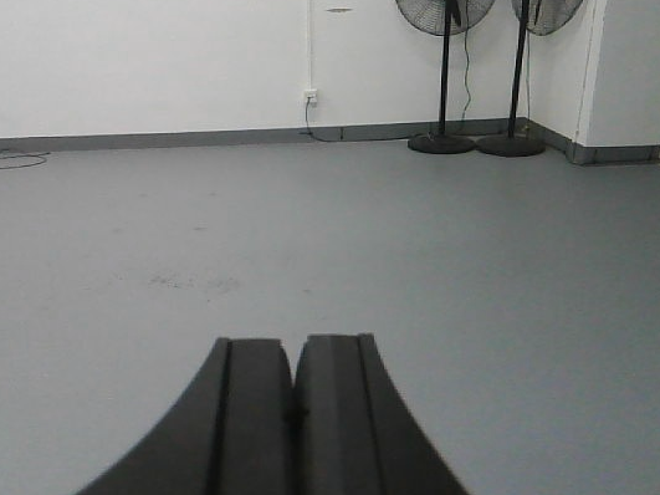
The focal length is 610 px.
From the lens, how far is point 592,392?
1.573 metres

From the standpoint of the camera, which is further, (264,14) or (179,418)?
(264,14)

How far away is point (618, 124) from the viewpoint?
3306 millimetres

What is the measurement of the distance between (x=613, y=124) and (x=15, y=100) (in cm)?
337.7

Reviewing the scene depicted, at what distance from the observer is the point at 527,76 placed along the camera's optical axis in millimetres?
3837

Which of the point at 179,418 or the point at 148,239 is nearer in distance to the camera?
the point at 179,418

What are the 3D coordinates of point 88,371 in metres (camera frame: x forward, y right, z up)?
(1.625, -0.642, -0.329)

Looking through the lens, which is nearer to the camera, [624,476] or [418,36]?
[624,476]

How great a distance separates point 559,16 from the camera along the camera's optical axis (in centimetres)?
335.4

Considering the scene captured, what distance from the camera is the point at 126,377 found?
1.602m

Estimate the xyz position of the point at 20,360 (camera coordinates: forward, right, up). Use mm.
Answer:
(1673, -853, -310)

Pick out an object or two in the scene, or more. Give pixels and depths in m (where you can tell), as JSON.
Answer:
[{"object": "thin dark cable", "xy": [4, 157]}, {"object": "plain white wall", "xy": [157, 37], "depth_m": 3.522}, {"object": "grey skirting strip", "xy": [157, 141], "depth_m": 3.773}]

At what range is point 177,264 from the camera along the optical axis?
7.324 feet

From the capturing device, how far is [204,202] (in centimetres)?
284.2

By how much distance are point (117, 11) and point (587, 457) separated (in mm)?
3254

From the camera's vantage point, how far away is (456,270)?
219.0 centimetres

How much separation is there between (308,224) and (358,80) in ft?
4.957

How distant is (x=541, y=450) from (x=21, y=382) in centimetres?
127.2
